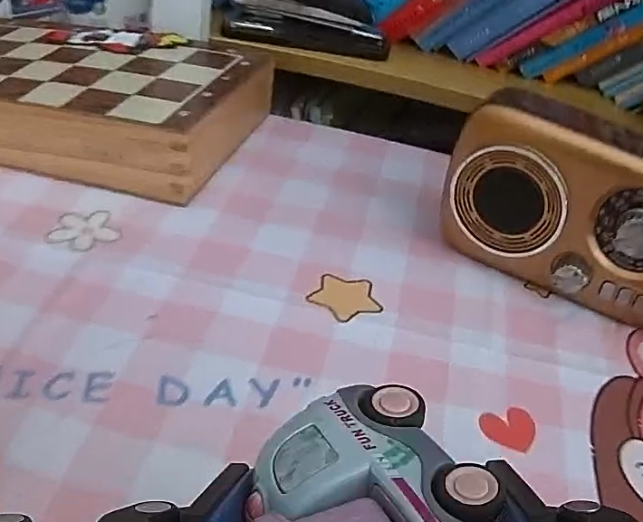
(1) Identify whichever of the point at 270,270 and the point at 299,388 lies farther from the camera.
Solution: The point at 270,270, by depth.
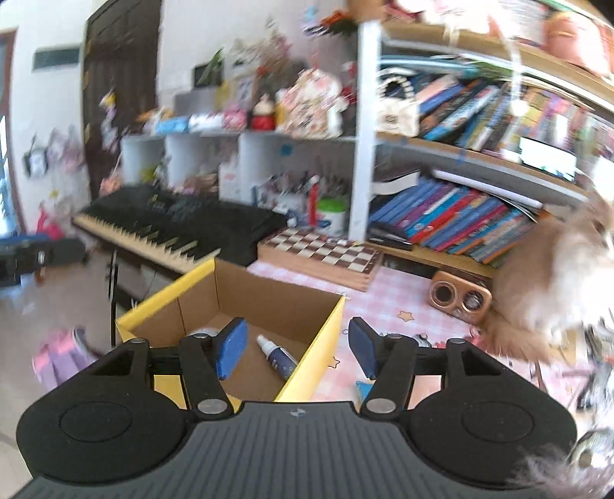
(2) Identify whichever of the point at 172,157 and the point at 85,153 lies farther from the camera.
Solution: The point at 85,153, by depth.
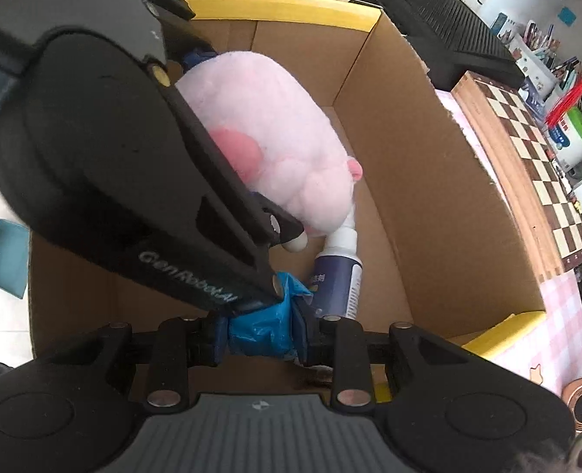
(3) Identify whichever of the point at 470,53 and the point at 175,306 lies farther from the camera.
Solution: The point at 470,53, by depth.
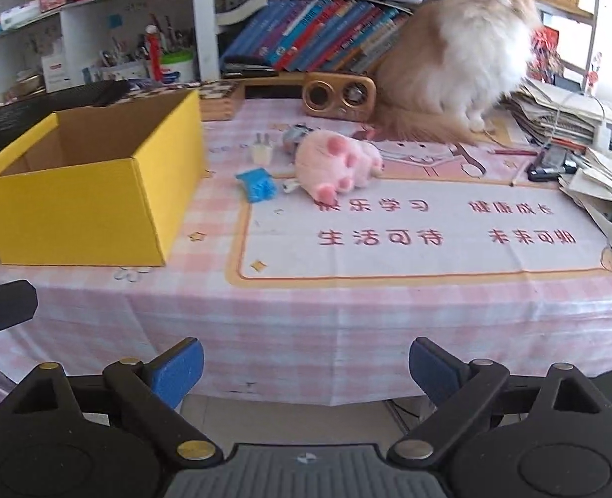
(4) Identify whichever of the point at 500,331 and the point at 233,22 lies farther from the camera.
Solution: The point at 233,22, by depth.
